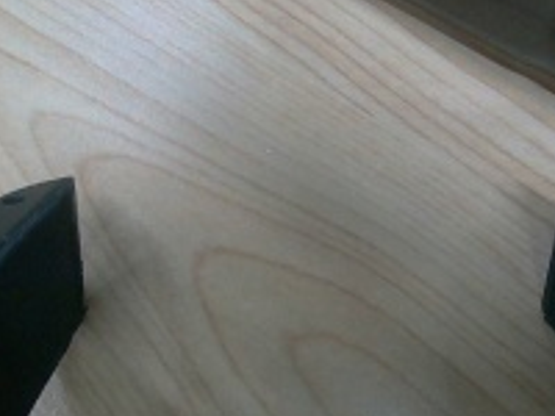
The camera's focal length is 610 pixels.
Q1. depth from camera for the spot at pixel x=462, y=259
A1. around 4.2 in

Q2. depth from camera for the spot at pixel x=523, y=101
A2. around 4.8 in

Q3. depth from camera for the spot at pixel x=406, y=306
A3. around 4.1 in

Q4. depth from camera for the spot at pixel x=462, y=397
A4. around 3.8 in

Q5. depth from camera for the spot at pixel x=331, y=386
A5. around 3.8 in

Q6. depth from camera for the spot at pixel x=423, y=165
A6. around 4.5 in

